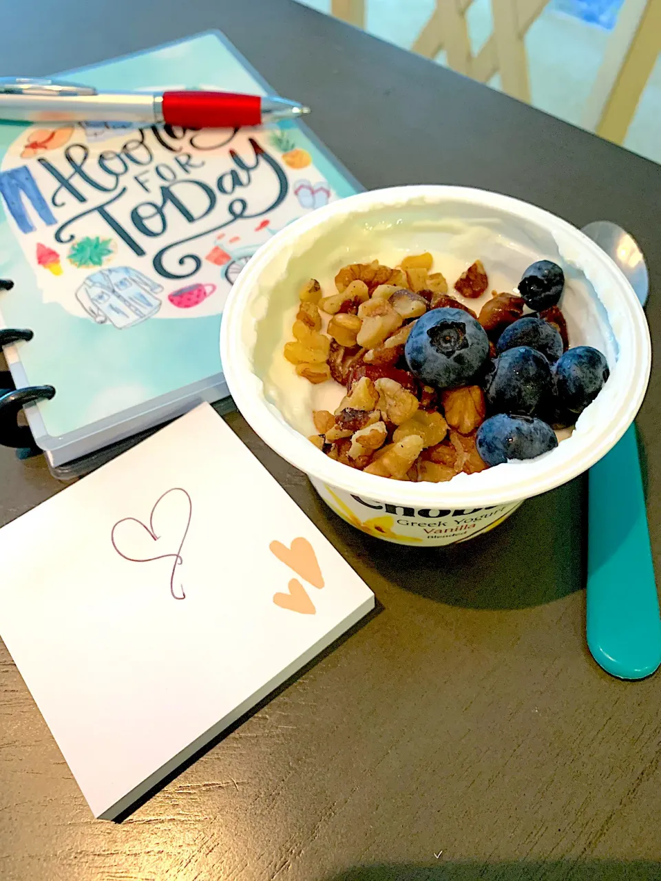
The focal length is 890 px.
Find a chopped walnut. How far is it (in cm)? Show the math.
Location: (367, 275)
Opposite edges: (335, 277), (402, 273)
Span in pixels = √((402 − 335)² + (277 − 273)²) = 67 px
Physical span ≈ 1.7 cm
Distance from the camera = focal length × physical span ÷ span in pixels = 890 × 1.7 ÷ 67 = 22.6 cm
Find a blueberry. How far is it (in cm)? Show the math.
Location: (446, 348)
Opposite edges: (408, 365), (484, 330)
Span in pixels = √((484 − 408)² + (365 − 330)²) = 84 px
Physical span ≈ 1.8 cm
Distance from the camera = focal length × physical span ÷ span in pixels = 890 × 1.8 ÷ 84 = 19.1 cm
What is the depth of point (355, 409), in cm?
19.9
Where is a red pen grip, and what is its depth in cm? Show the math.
Location: (211, 109)
Opposite edges: (163, 109), (261, 111)
Span in pixels = √((261 − 163)² + (111 − 109)²) = 98 px
Physical span ≈ 3.3 cm
Distance from the camera = focal length × physical span ÷ span in pixels = 890 × 3.3 ÷ 98 = 30.0 cm
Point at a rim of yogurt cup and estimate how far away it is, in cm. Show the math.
Location: (460, 484)
Opposite edges: (220, 347), (644, 389)
Span in pixels = √((644 − 220)² + (389 − 347)²) = 426 px
Physical span ≈ 8.9 cm
Distance from the camera = focal length × physical span ÷ span in pixels = 890 × 8.9 ÷ 426 = 18.6 cm
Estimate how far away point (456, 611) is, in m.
0.210
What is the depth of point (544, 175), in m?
0.293
